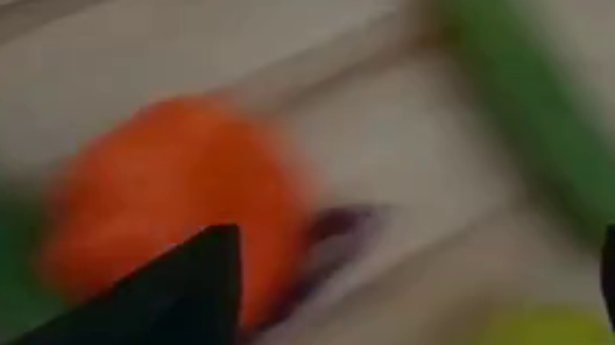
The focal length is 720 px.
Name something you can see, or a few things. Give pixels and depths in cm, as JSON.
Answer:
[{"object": "small orange pumpkin", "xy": [173, 193], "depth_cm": 21.9}]

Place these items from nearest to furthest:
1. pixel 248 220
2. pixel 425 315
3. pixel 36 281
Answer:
pixel 248 220 → pixel 36 281 → pixel 425 315

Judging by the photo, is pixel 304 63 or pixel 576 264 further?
pixel 576 264

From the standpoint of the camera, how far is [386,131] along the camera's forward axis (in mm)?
286

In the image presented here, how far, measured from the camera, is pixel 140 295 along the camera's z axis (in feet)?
0.262

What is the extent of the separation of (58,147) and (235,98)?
65 millimetres

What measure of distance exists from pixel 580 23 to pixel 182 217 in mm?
194

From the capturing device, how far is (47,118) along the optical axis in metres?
0.258

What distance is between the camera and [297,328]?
0.283 m

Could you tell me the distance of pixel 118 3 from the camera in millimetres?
261

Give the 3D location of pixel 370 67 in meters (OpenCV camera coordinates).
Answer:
(0.026, -0.042, 0.283)

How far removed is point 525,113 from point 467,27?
41 mm

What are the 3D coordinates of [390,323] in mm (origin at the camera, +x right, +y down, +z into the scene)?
(34, 61, 291)

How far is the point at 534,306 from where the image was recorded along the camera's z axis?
306 millimetres

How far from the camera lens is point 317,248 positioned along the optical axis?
27.8 cm

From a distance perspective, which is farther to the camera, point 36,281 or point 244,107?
point 244,107

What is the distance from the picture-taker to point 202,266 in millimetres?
88

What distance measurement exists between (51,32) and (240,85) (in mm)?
68
